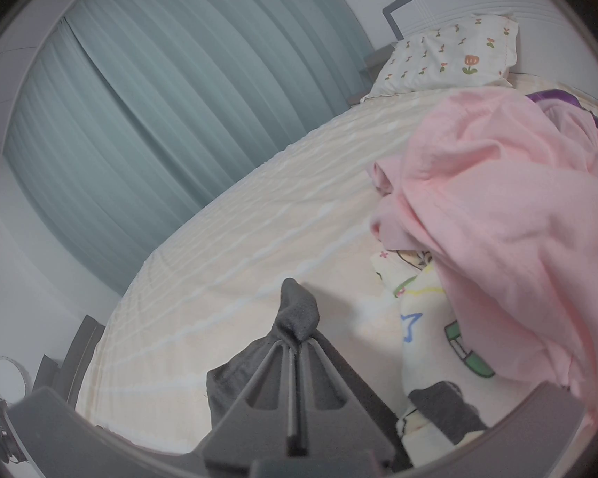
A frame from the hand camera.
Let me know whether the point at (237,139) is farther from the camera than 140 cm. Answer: No.
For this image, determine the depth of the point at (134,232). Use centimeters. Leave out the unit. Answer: 120.7
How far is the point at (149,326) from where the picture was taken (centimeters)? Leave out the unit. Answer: 29.0
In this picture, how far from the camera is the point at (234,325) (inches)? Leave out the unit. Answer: 7.0
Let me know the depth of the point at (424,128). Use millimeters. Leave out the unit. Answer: 72
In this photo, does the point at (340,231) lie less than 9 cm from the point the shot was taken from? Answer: No.
